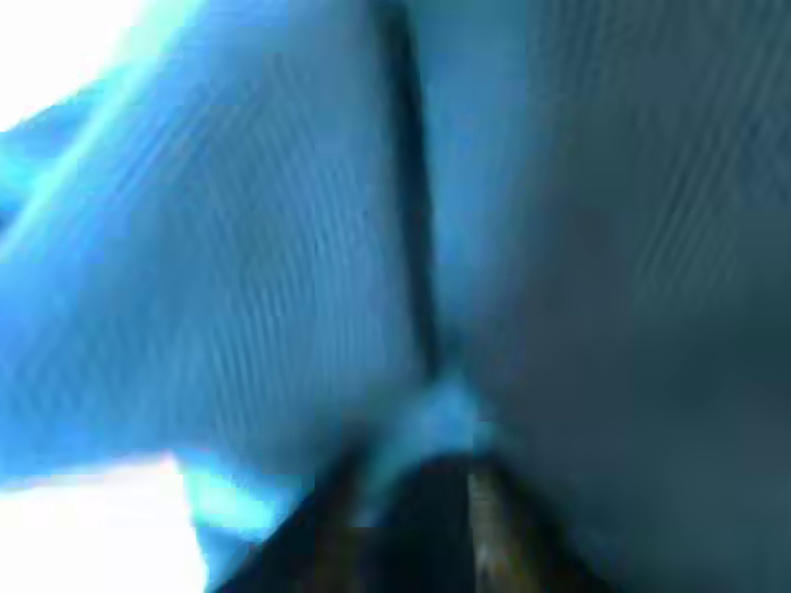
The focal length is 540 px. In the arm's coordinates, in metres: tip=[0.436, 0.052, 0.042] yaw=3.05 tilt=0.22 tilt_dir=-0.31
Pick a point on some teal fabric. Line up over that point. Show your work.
Teal fabric: pixel (579, 206)
Going straight down, the gripper lands at: (422, 465)
Offset right in the picture ≈ 0.025 m
Offset up in the picture ≈ 0.045 m
Picture right, in the arm's axes = (cos(yaw), sin(yaw)) = (cos(3.05), sin(3.05)) = (-0.996, 0.091)
Picture up, in the arm's axes = (-sin(yaw), cos(yaw)) = (-0.091, -0.996)
Move = offset right × picture right + offset up × picture up = 0.025 × (-0.996, 0.091) + 0.045 × (-0.091, -0.996) = (-0.029, -0.043) m
Target = tip + move = (0.436, 0.052) + (-0.029, -0.043) = (0.407, 0.009) m
Distance to move = √((-0.029)² + (-0.043)²) = 0.052 m
Lined up before moving (within 0.02 m)? 0.052 ≥ 0.02, so no
